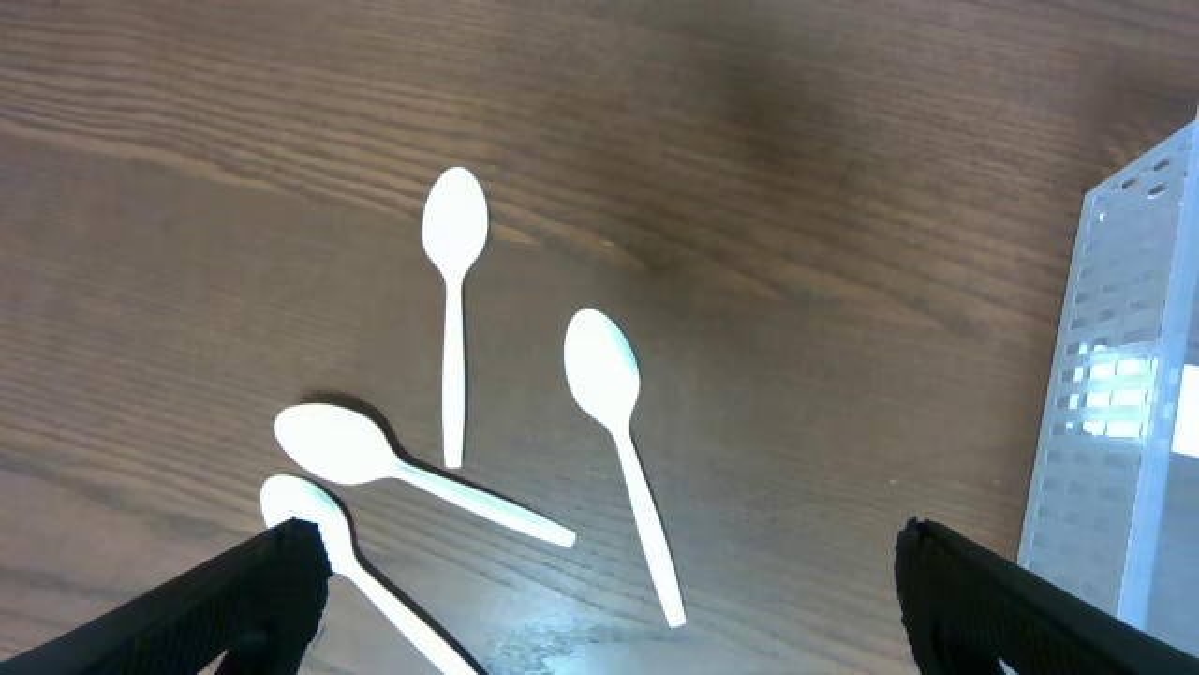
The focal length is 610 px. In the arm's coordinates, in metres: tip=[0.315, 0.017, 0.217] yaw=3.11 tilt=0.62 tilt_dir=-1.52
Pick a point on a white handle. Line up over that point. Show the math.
White handle: pixel (647, 518)
Where the gripper would land: (624, 475)
Error right in the image ≈ 0.012 m
Error up in the image ≈ -0.022 m
Image right, in the arm's axes = (cos(yaw), sin(yaw)) = (cos(3.11), sin(3.11)) = (-1.000, 0.032)
Image up, in the arm's axes = (-sin(yaw), cos(yaw)) = (-0.032, -1.000)
Move = error right × image right + error up × image up = 0.012 × (-1.000, 0.032) + (-0.022) × (-0.032, -1.000) = (-0.011, 0.022) m
Target = tip + move = (0.315, 0.017) + (-0.011, 0.022) = (0.304, 0.039) m
Distance to move = √((-0.011)² + 0.022²) = 0.025 m
Lined up already (within 0.02 m)? 0.025 ≥ 0.02, so no
